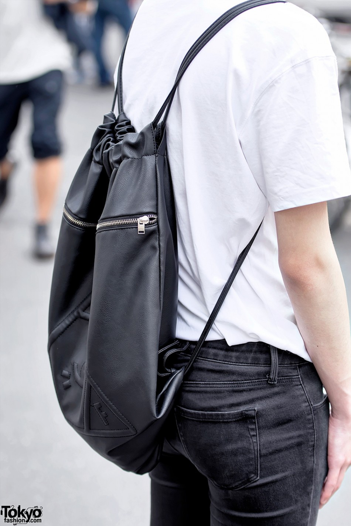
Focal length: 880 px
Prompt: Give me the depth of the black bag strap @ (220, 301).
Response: Roughly 1.31 m.

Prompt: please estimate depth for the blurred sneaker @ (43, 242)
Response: Roughly 3.92 m from the viewpoint.

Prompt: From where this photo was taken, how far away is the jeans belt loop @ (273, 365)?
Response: The jeans belt loop @ (273, 365) sits about 1.32 m away.

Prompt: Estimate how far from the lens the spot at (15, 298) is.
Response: About 3.60 m.

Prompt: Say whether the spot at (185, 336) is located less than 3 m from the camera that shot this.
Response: yes

